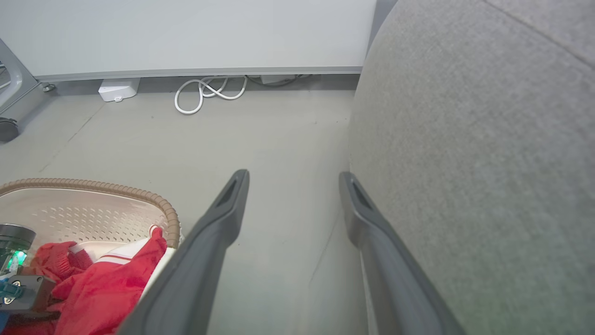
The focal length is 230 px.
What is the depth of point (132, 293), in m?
0.252
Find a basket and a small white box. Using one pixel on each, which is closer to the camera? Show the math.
Basket: at (92, 186), depth ≈ 26.4 cm
Small white box: at (118, 88), depth ≈ 62.6 cm
Comparison: 26.4 < 62.6
Closer to the camera: basket
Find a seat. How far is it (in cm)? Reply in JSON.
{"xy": [465, 162], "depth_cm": 10.1}
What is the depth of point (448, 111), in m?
0.117
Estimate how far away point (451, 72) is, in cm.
12.3
